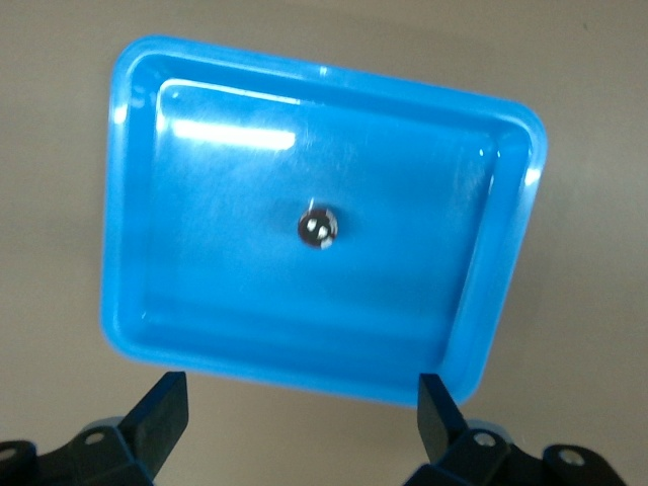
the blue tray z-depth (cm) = 33.8
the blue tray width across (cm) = 33.5
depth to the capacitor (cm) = 29.4
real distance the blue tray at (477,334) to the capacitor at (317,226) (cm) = 17.0
